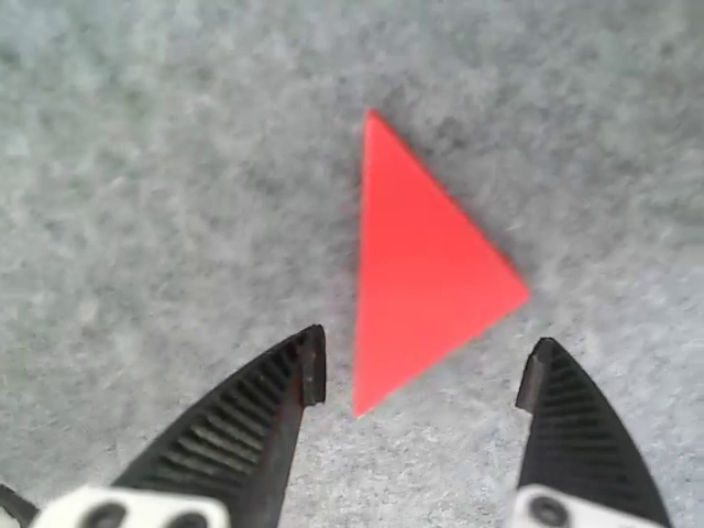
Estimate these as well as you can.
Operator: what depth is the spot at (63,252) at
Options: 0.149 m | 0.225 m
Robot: 0.149 m
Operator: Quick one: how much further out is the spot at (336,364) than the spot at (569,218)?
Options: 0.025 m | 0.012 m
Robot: 0.025 m
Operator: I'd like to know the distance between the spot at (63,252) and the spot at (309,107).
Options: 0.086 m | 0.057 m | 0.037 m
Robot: 0.086 m
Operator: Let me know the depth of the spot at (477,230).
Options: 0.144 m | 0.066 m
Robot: 0.144 m
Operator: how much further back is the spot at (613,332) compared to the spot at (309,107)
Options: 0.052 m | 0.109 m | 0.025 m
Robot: 0.025 m
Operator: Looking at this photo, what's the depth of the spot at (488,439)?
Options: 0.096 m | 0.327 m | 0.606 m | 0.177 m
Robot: 0.177 m
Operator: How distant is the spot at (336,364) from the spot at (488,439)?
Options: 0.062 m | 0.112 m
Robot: 0.062 m
